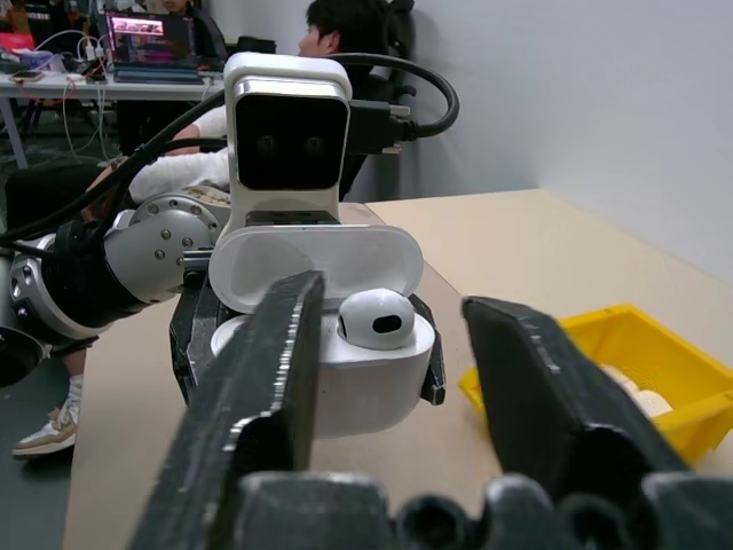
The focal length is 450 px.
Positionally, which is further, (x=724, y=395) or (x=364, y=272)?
(x=724, y=395)

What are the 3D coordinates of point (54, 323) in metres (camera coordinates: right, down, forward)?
(-0.173, 0.027, 0.254)

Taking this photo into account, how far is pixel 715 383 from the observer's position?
0.358 meters

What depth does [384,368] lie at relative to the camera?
0.109 metres

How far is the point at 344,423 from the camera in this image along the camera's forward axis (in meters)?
0.117

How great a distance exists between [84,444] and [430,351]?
0.988 ft

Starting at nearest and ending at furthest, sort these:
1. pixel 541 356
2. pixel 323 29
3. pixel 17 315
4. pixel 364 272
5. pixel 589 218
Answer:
1. pixel 541 356
2. pixel 364 272
3. pixel 17 315
4. pixel 589 218
5. pixel 323 29

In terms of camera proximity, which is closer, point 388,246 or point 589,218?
point 388,246

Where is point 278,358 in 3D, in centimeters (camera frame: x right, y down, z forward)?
(-1.1, 1.2, 6.4)

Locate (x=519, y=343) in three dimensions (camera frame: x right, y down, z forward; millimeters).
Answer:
(26, 11, 74)

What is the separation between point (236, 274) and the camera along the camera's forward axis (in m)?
0.124

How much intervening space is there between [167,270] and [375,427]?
0.176 meters

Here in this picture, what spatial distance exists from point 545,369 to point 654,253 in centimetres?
78.5

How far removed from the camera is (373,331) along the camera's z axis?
0.353 feet

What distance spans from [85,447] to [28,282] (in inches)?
5.13

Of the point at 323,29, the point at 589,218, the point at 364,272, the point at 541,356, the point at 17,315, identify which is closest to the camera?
the point at 541,356

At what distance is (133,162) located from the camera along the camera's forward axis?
0.218 meters

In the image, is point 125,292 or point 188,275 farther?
point 125,292

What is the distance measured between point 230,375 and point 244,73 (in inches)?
4.84

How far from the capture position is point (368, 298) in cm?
11.0

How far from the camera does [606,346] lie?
1.287ft

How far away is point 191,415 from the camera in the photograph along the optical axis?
0.057m

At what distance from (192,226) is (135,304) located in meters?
0.065
